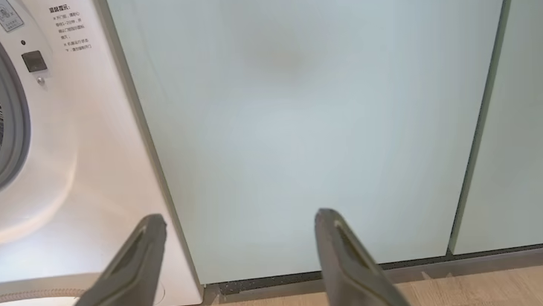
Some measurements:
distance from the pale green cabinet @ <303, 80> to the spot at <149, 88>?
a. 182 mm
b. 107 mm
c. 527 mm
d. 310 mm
a
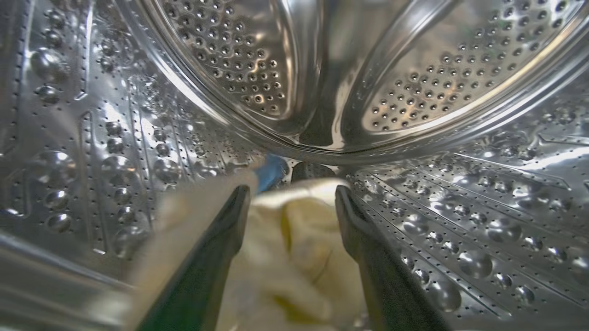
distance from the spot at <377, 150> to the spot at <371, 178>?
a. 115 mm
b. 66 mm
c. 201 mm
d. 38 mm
d
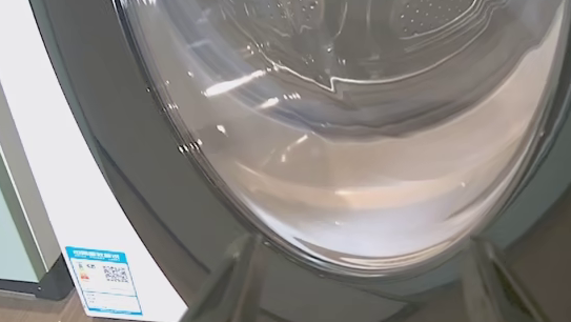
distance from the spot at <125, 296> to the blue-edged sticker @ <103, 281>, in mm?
31 mm
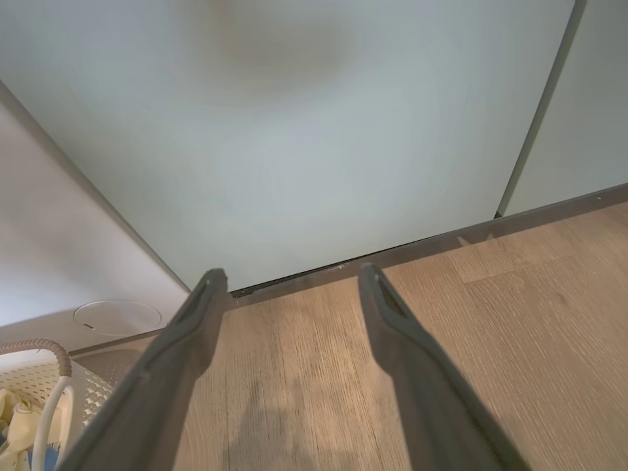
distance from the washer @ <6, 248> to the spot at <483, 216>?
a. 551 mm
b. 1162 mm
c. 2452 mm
a
